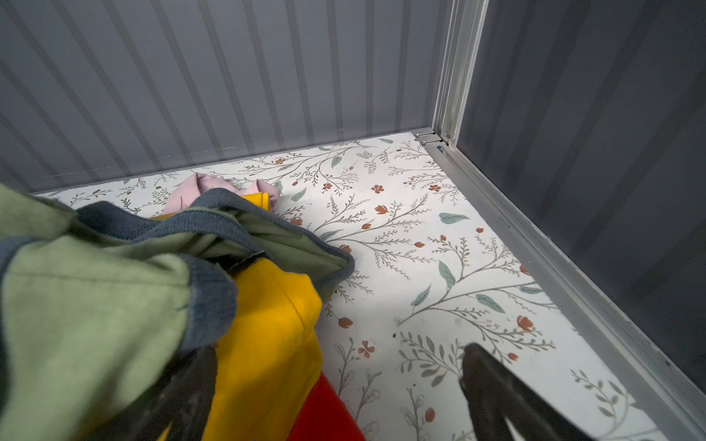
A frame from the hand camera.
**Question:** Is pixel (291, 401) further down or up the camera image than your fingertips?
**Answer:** down

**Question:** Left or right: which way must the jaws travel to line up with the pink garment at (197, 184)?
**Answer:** left

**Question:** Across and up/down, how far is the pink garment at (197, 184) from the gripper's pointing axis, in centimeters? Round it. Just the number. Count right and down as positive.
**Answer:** -19, 3

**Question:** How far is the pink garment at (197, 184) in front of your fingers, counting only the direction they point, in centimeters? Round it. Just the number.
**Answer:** 26

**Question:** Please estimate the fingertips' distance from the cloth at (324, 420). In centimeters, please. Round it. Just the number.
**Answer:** 7

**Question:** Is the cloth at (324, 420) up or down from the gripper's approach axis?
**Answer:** down

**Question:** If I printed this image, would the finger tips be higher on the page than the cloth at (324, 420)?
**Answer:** yes

